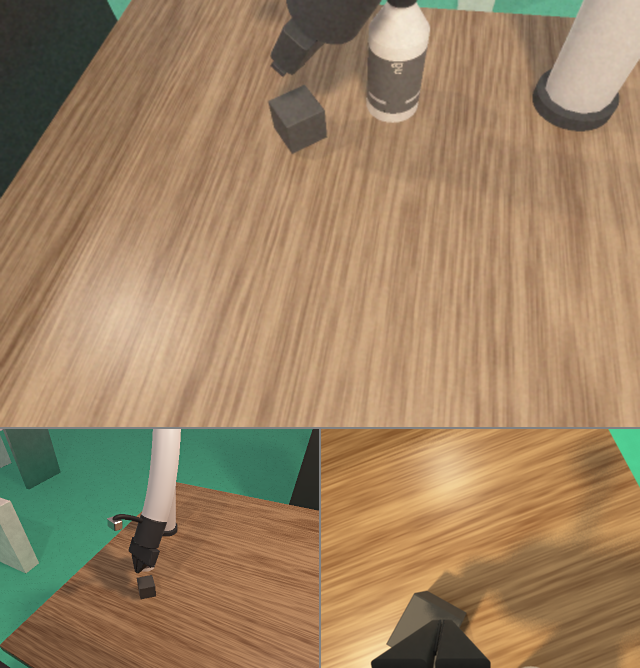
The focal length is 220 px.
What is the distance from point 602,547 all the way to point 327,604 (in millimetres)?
299

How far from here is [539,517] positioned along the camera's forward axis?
24.4 centimetres

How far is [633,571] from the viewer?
23.6 cm

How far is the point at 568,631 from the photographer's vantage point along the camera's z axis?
8.94 inches

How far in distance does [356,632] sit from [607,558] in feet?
0.90

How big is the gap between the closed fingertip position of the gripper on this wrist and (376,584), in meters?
0.12

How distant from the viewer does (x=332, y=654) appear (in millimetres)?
223

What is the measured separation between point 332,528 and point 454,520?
0.14 m

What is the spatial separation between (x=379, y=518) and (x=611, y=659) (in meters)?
0.28

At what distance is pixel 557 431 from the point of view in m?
0.26

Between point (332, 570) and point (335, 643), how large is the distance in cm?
7.7

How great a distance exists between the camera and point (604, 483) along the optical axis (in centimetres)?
25.0

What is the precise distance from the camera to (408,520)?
24.4 centimetres

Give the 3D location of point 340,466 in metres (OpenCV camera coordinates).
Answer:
(-0.165, -0.096, 0.253)

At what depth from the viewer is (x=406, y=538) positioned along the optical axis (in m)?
0.24

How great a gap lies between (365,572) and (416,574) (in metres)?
0.06

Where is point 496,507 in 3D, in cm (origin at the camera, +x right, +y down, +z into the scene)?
(1.7, -4.5, 24.6)

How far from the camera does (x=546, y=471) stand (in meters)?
0.25

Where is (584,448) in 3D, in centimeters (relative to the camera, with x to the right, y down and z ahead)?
(11.6, -11.2, 25.5)
